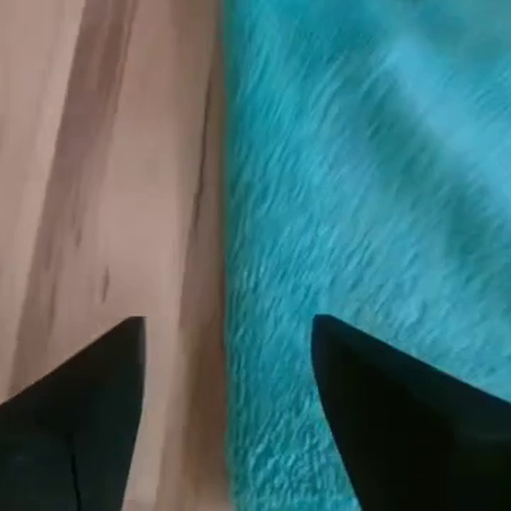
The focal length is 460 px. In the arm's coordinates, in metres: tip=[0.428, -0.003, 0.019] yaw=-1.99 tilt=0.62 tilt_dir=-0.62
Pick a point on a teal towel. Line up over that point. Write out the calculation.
Teal towel: pixel (426, 205)
Where the gripper would land: (213, 342)
Offset right in the image ≈ 0.072 m
Offset up in the image ≈ 0.045 m
Image right, in the arm's axes = (cos(yaw), sin(yaw)) = (cos(-1.99), sin(-1.99)) = (-0.407, -0.913)
Image up, in the arm's axes = (-sin(yaw), cos(yaw)) = (0.913, -0.407)
Move = offset right × image right + offset up × image up = 0.072 × (-0.407, -0.913) + 0.045 × (0.913, -0.407) = (0.012, -0.084) m
New position = tip + move = (0.428, -0.003) + (0.012, -0.084) = (0.440, -0.087) m
Length of the move = √(0.012² + (-0.084)²) = 0.085 m
Already lined up (within 0.02 m)? 0.085 ≥ 0.02, so no
